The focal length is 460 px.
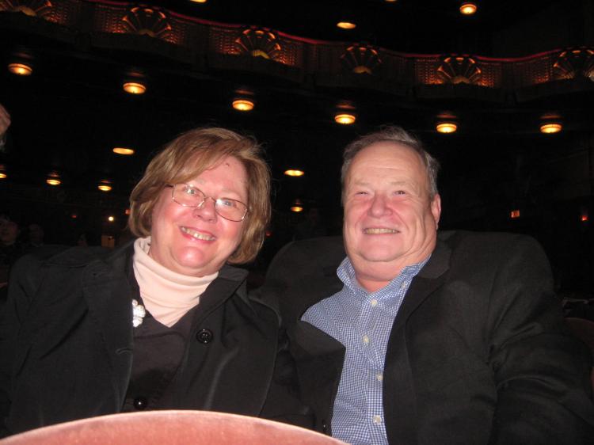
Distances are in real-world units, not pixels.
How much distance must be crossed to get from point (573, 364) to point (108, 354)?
4.58ft

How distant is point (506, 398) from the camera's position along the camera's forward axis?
127 centimetres

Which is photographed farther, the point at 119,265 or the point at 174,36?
the point at 174,36

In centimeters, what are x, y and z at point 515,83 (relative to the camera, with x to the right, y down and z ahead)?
(423, -270, 888)

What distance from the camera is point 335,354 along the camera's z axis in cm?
168

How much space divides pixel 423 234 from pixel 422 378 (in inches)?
23.3

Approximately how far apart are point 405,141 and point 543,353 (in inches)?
40.5

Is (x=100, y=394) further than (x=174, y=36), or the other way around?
(x=174, y=36)

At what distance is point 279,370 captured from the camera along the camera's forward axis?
1.77 m

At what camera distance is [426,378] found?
1419 mm

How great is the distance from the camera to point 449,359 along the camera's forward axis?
1.41m

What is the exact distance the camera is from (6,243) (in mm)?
4695

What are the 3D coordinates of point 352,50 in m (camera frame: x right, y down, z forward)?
(1.02, -3.20, 8.49)

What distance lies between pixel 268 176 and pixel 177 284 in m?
0.64

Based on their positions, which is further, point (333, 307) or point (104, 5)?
point (104, 5)

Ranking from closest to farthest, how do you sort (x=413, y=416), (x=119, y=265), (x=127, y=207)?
(x=413, y=416)
(x=119, y=265)
(x=127, y=207)

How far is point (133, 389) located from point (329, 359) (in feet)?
2.25

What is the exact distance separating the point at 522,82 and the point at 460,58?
1.29 meters

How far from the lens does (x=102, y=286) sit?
1570mm

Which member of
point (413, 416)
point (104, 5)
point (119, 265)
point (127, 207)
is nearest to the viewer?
point (413, 416)

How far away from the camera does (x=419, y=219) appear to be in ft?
5.95

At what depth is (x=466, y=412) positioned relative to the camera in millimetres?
1357

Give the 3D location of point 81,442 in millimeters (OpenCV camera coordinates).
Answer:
(-160, 164, 340)
